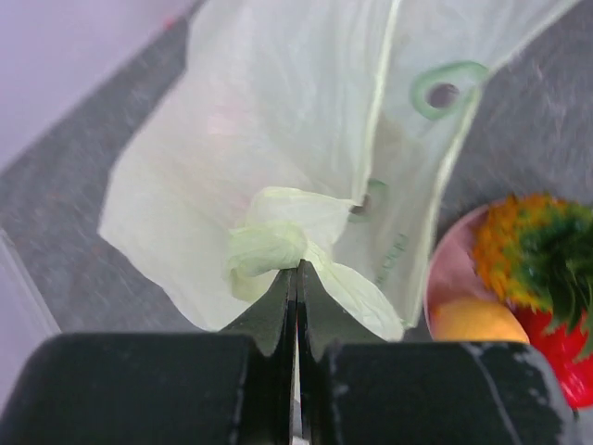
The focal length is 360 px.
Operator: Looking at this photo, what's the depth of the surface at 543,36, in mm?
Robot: Approximately 378 millimeters.
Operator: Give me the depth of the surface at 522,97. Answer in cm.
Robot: Approximately 37.9 centimeters.
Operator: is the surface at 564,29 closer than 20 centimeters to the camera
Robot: nope
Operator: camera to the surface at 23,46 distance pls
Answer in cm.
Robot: About 38.2 centimeters from the camera.
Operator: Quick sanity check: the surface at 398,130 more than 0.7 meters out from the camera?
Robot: nope
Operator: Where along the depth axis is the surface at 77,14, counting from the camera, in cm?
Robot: About 38.6 centimeters from the camera.
